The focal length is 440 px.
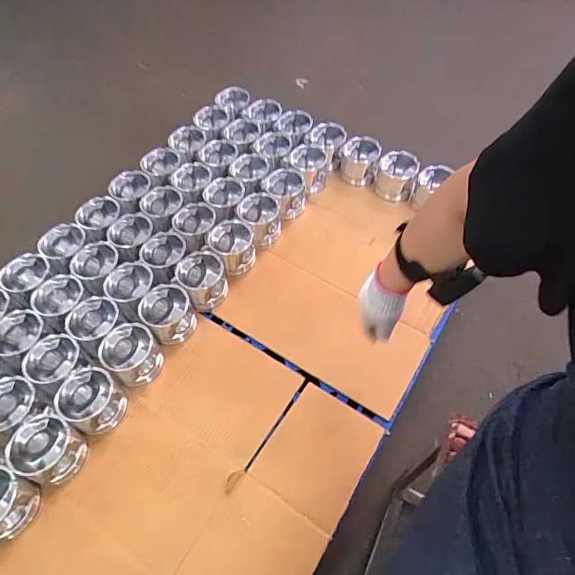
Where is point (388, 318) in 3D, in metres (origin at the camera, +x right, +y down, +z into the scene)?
(0.136, 0.042, 0.591)

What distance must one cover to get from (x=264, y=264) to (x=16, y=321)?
0.50 metres

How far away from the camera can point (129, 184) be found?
1.03 meters

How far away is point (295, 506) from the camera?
71.3 centimetres

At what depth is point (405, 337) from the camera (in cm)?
89.7

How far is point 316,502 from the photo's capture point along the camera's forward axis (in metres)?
0.72

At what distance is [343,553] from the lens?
2.691 feet

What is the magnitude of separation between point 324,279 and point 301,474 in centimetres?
41.4

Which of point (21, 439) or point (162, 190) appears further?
point (162, 190)

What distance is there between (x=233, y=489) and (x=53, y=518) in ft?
0.96

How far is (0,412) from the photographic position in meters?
0.75

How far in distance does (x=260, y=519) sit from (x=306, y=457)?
0.12 metres

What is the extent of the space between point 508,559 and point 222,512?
48.0 centimetres

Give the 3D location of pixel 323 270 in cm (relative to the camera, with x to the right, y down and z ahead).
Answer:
(8.1, -3.9, 98.8)

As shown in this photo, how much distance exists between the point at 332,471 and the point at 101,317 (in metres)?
0.52

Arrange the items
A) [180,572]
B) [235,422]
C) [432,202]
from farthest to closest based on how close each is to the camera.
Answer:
[235,422] > [180,572] > [432,202]

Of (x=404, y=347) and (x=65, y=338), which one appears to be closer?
(x=65, y=338)

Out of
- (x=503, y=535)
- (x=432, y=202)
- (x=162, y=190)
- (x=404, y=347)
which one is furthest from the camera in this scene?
(x=162, y=190)

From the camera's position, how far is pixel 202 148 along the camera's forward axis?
113.0 cm

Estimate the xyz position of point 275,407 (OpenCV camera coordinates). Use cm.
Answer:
(-2.3, 22.1, 81.0)

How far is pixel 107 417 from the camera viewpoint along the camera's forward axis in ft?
2.45

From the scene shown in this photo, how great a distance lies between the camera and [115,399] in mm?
756
